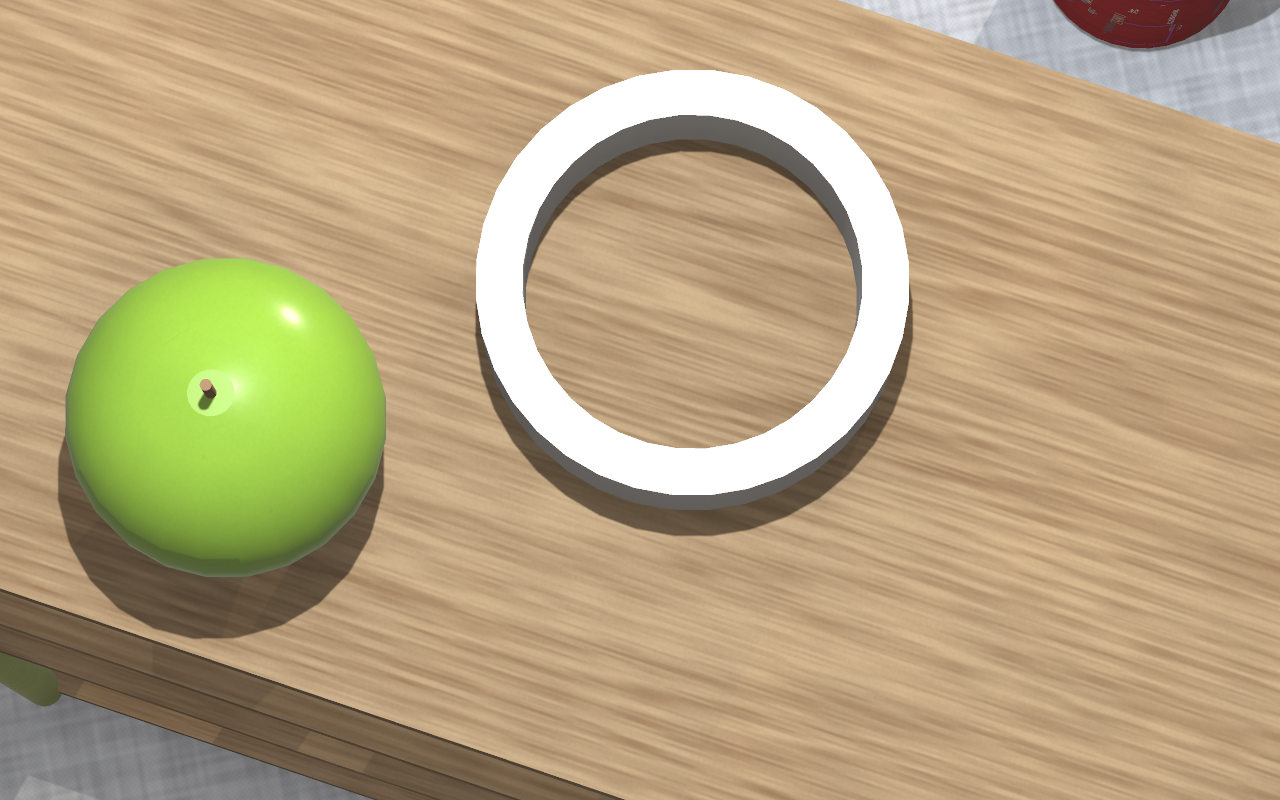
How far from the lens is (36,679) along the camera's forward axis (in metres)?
1.29

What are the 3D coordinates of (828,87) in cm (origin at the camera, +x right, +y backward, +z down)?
(4.4, -93.2, -7.2)

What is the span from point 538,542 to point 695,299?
0.218ft

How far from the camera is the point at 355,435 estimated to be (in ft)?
2.85

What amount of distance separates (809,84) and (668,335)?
67 mm

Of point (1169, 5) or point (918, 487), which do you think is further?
point (1169, 5)

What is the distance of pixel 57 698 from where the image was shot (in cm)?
134.2

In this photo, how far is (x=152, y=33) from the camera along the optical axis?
0.93m

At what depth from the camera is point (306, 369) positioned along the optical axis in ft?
2.82

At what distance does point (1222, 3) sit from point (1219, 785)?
19.80 inches

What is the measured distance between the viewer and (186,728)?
1.33 metres

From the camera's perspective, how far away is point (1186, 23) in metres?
1.35

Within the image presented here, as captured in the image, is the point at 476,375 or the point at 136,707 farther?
the point at 136,707

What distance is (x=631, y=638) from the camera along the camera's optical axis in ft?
2.99

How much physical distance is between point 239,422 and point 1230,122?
60.4cm

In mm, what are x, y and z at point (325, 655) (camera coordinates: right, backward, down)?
(-71, -911, 58)

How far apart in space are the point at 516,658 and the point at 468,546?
28 millimetres

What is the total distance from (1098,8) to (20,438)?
21.08 inches

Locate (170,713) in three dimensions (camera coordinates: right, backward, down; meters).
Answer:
(-0.155, -1.334, 0.104)

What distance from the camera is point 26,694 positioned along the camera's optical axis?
4.274 ft
